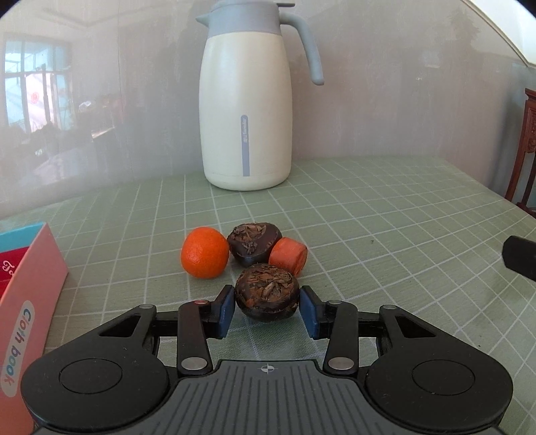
Grasp planning: width of the orange fruit? Approximately 3.6cm
nearer the camera? the cream thermos jug or the orange fruit The orange fruit
distance the orange fruit at <205, 250> and the cream thermos jug at <244, 79> Approximately 20.8cm
